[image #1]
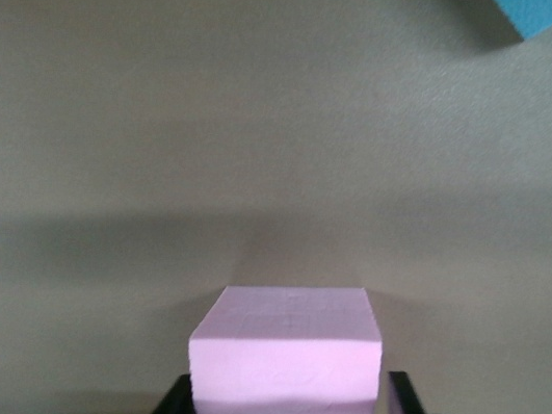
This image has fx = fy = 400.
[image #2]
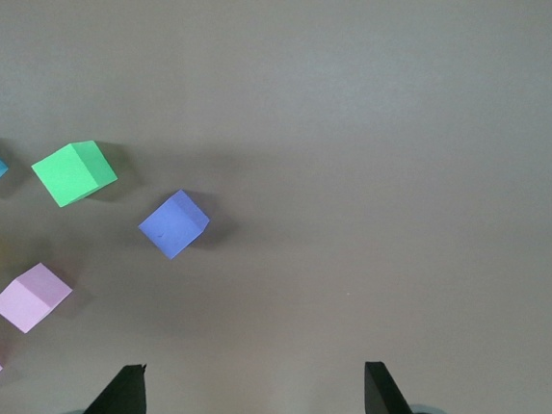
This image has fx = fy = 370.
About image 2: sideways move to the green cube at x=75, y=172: Left by 24.0cm
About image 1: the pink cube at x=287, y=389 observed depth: 11.9cm
